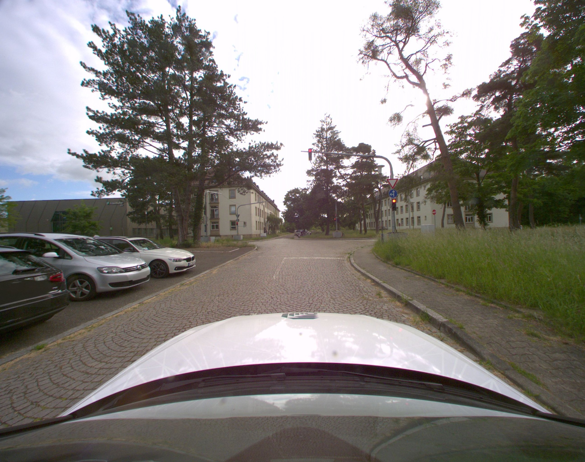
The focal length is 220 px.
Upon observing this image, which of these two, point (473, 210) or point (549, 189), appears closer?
point (549, 189)

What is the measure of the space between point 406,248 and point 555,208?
8317 centimetres

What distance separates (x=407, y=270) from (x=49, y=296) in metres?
8.46

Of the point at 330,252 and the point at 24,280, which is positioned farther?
the point at 330,252

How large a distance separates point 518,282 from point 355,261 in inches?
252

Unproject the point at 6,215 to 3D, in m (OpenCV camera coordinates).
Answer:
(-37.46, -1.78, 28.24)

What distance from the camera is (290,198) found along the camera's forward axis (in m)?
59.4

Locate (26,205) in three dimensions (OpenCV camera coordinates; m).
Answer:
(-61.81, -5.54, 50.08)

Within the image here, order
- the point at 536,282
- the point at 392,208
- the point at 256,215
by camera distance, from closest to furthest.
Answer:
the point at 536,282 → the point at 256,215 → the point at 392,208

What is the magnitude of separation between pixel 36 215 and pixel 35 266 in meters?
72.4

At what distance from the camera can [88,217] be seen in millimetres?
38052

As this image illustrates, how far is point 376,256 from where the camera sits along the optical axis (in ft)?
36.5

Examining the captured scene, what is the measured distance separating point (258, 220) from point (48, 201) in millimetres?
47497

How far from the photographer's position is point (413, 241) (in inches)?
316

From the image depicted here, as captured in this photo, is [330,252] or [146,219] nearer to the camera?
[330,252]

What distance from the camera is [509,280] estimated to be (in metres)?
3.88

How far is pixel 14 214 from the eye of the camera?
2861cm

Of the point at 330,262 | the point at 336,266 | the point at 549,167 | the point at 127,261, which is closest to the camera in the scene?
the point at 127,261

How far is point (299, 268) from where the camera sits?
8878 millimetres

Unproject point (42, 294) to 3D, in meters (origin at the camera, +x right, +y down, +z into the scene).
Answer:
(-3.97, 1.00, 3.42)

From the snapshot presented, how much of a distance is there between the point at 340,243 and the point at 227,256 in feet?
46.0

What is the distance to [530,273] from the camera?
404 centimetres

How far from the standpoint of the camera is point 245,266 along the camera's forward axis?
10063 mm
